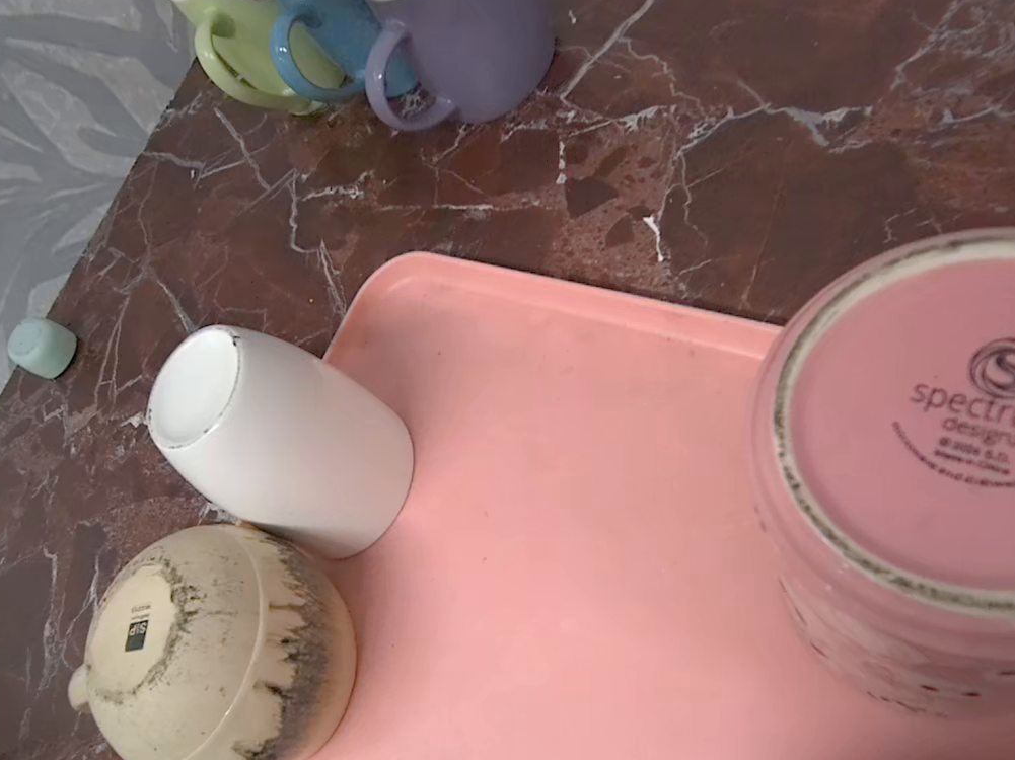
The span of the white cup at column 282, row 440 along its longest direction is 11.9 centimetres.
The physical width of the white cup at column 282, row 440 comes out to 7.2 centimetres.
